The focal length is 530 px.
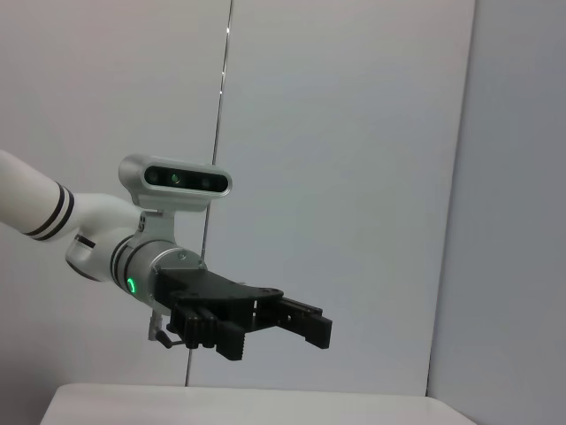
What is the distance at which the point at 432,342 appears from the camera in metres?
0.928

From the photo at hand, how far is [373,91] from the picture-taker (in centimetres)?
87.3

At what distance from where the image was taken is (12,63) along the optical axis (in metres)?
0.721

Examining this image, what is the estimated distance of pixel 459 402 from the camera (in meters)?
0.847

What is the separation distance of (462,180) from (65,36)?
0.646 meters

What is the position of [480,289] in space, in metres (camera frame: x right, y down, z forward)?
(0.296, 0.116, 0.833)

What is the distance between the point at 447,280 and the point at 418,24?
1.411 feet

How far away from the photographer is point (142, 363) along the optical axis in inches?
30.96

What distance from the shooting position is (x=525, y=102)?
787mm

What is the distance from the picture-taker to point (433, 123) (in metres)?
0.909

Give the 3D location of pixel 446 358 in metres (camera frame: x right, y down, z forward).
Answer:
(0.260, 0.238, 0.890)

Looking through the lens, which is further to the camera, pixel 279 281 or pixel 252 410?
pixel 279 281

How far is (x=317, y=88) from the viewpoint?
2.771 feet

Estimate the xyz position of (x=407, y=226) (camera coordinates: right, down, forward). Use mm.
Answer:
(199, 21, 901)

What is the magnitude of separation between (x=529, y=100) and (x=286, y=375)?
1.798ft

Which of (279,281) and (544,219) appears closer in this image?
(544,219)

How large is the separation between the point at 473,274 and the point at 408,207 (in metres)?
0.148

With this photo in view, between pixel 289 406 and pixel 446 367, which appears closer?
pixel 289 406

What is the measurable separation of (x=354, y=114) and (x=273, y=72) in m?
0.147

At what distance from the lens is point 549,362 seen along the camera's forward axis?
0.697 meters

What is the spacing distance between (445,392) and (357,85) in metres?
0.519
